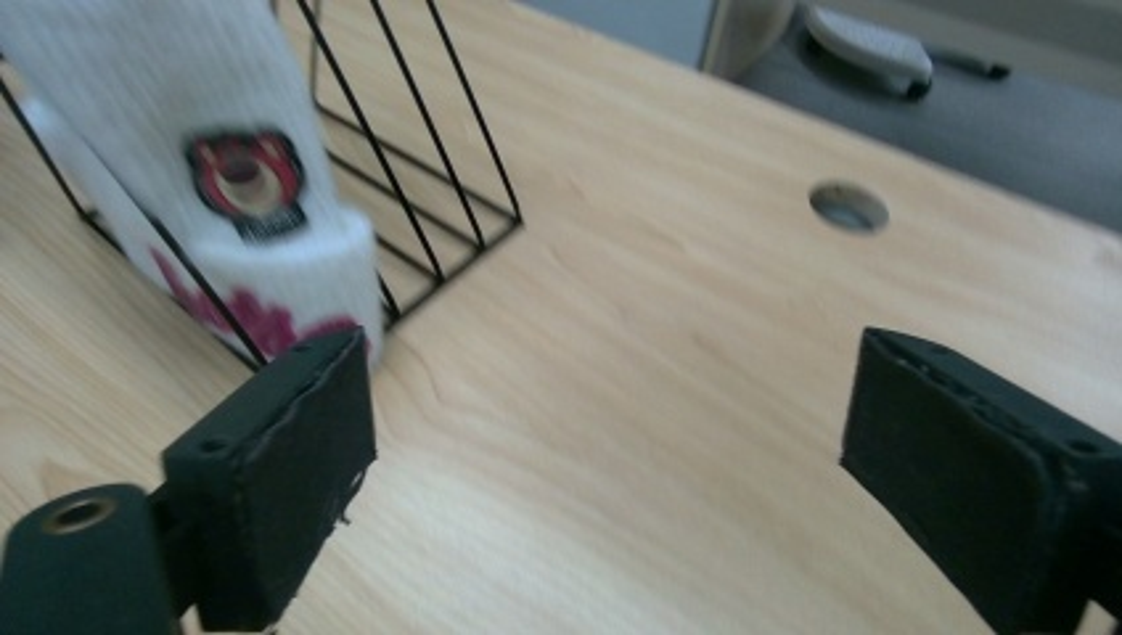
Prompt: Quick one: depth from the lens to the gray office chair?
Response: 154.3 cm

